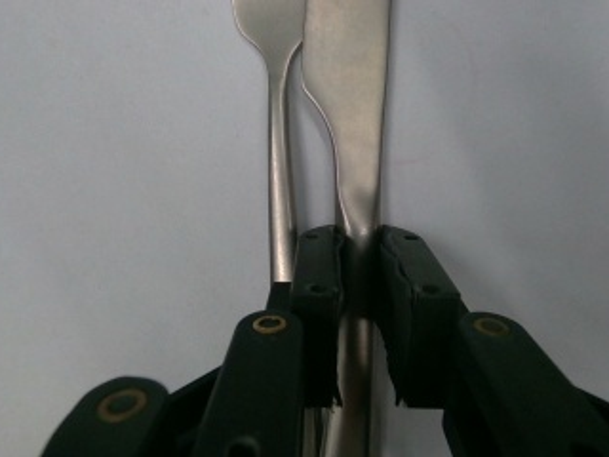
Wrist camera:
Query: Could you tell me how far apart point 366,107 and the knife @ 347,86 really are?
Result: About 0.7 cm.
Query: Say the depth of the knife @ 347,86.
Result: About 10.1 cm.
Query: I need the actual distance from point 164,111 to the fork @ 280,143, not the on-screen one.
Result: About 3.2 cm.
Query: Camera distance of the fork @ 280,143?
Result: About 10.5 cm.
